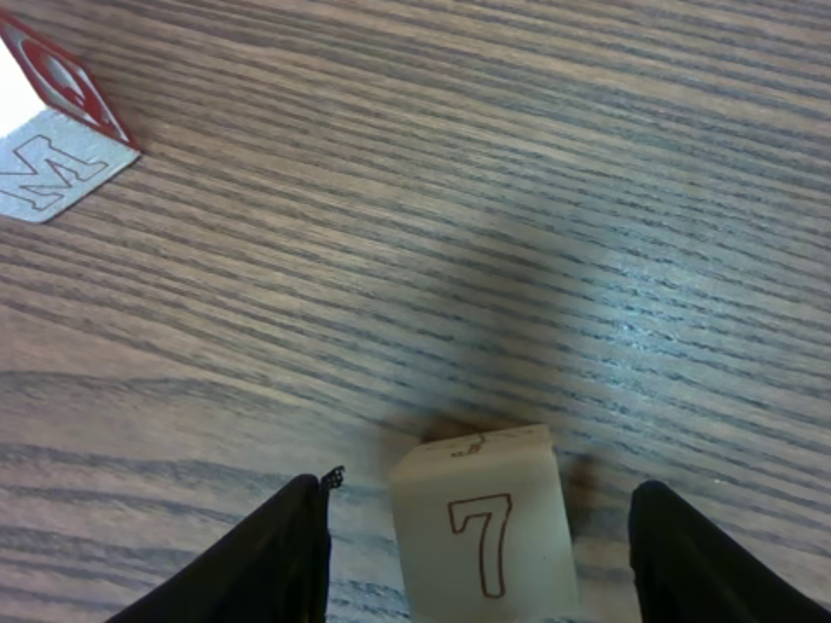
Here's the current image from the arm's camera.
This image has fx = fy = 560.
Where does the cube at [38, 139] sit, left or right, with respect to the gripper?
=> Left
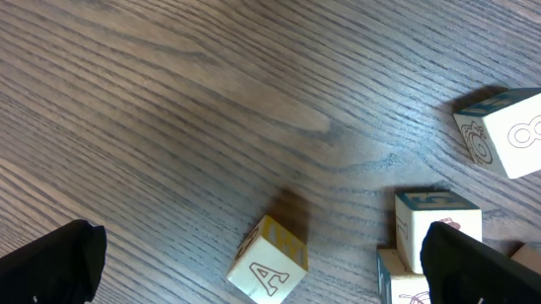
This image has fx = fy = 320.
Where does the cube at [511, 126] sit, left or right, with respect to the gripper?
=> Right
